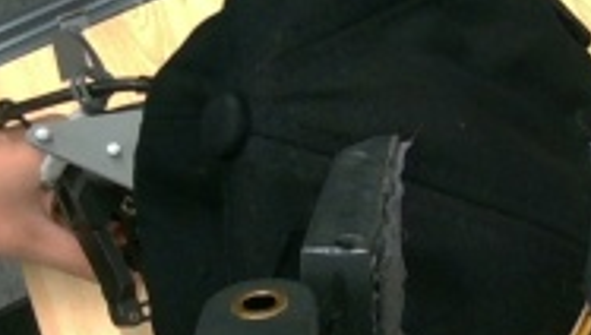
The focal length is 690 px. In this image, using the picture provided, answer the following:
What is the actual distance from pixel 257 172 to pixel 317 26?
4.1cm

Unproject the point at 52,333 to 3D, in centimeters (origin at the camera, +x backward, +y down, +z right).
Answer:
(-44.1, 9.7, -13.8)

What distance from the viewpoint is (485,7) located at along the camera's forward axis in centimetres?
19.0

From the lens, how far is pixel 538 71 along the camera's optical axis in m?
0.195

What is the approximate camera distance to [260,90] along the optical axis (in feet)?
0.560

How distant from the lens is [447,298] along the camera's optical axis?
165mm

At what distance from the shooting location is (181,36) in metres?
0.530

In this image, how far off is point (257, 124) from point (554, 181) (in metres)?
0.078

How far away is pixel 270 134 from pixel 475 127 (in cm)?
5.1

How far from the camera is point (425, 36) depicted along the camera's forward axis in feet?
0.591

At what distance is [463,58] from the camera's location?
0.601 feet

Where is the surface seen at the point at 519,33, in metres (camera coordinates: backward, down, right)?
(-0.193, -0.040, 0.066)

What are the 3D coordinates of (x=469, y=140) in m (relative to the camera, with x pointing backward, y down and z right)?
(-0.167, -0.007, 0.043)

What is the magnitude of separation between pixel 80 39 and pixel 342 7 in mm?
382

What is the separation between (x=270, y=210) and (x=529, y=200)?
6.5cm

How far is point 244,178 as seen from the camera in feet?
0.549

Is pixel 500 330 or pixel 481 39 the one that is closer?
pixel 500 330

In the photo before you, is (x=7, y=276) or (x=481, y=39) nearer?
(x=481, y=39)

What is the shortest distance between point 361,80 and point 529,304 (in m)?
0.071

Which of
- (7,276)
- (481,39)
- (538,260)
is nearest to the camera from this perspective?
(538,260)

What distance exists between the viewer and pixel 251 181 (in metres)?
0.166

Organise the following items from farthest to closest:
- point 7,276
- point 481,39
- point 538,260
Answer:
1. point 7,276
2. point 481,39
3. point 538,260
